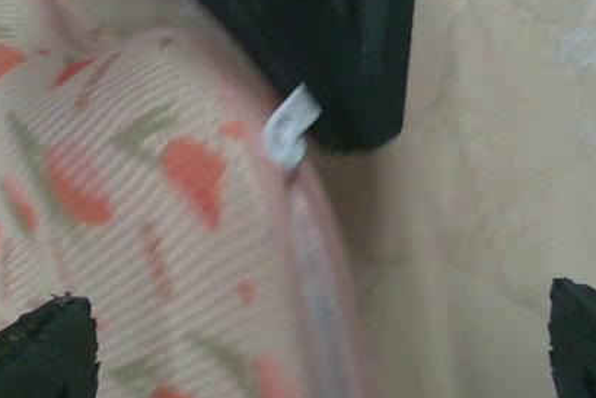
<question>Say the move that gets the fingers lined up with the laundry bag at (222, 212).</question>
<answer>2.0cm left / 0.4cm up</answer>
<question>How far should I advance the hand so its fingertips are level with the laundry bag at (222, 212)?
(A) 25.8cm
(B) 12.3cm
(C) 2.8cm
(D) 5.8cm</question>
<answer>(C) 2.8cm</answer>
